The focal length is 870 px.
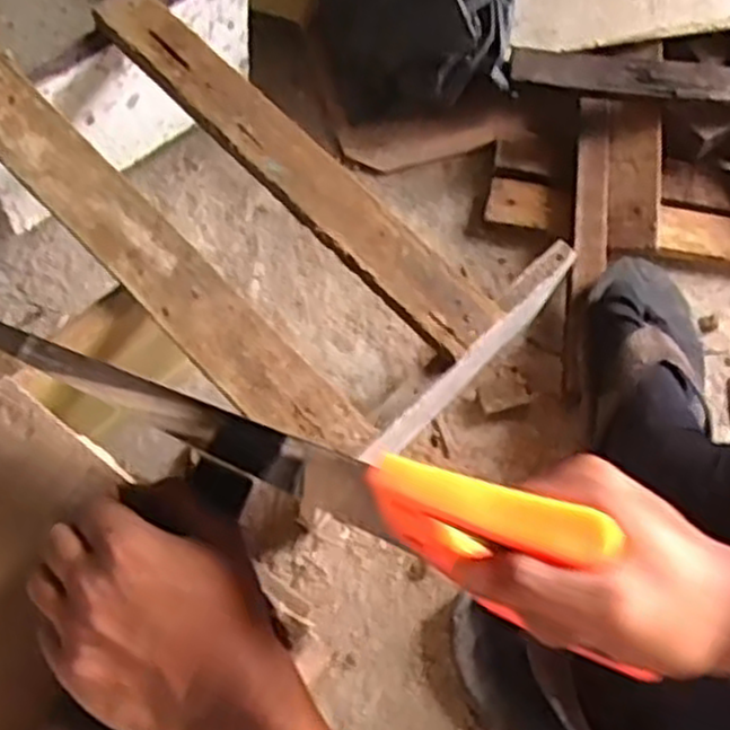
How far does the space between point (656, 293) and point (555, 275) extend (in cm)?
14.2

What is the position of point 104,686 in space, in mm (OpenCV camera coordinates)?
(-113, 140, 386)

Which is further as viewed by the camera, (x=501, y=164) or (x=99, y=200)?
(x=501, y=164)

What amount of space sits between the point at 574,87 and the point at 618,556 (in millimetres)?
536

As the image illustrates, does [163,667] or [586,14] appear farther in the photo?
[586,14]

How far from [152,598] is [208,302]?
0.713 ft

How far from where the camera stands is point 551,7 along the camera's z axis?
78.6cm

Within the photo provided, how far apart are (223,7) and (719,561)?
0.576m

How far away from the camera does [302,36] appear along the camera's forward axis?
81.8 centimetres

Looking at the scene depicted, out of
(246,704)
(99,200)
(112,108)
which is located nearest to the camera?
(246,704)

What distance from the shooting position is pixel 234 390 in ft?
1.732

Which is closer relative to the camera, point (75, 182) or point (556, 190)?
point (75, 182)

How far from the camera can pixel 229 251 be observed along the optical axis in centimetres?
77.5

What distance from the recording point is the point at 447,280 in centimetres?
57.3

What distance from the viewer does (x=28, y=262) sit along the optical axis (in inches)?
30.20

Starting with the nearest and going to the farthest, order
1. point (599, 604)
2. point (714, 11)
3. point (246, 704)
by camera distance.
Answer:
1. point (599, 604)
2. point (246, 704)
3. point (714, 11)

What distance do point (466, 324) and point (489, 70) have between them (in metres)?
0.331

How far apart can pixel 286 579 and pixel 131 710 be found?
28.0cm

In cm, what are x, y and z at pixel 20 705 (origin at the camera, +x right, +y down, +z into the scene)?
(-16.8, 16.6, 43.4)

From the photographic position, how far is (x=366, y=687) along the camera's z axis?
635mm

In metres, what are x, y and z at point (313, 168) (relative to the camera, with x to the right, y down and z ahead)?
(-0.035, -0.134, 0.596)

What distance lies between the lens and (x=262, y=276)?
0.773 metres

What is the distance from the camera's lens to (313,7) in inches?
32.15
